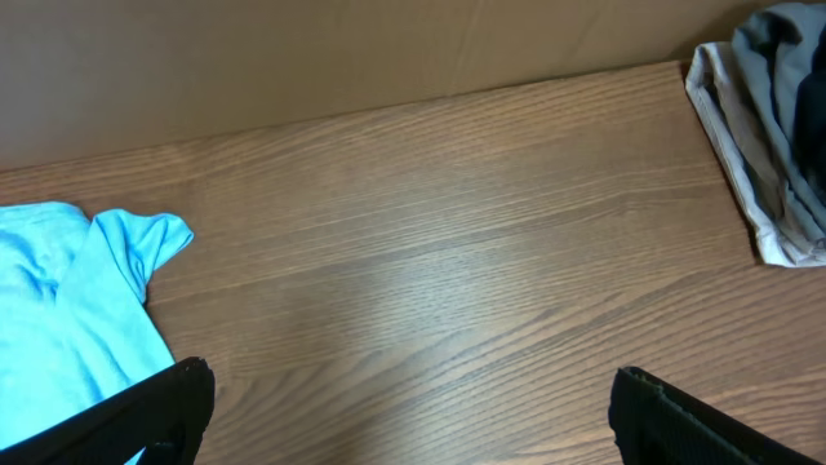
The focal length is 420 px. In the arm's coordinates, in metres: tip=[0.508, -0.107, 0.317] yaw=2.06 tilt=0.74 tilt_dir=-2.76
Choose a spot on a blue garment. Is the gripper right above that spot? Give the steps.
Blue garment: pixel (81, 342)
Going straight down, the gripper lands at: (381, 360)
Gap right in the image ≈ -0.263 m
Gap up in the image ≈ 0.012 m
Image right, in the arm's axes = (cos(yaw), sin(yaw)) = (cos(2.06), sin(2.06)) = (-0.470, 0.883)
Image up, in the arm's axes = (-sin(yaw), cos(yaw)) = (-0.883, -0.470)
Move = gap right × image right + gap up × image up = -0.263 × (-0.470, 0.883) + 0.012 × (-0.883, -0.470) = (0.113, -0.238) m
Target = tip + move = (0.508, -0.107) + (0.113, -0.238) = (0.621, -0.345) m
Length of the move = √(0.113² + (-0.238)²) = 0.263 m
Lined up (within 0.02 m)? 0.263 ≥ 0.02, so no
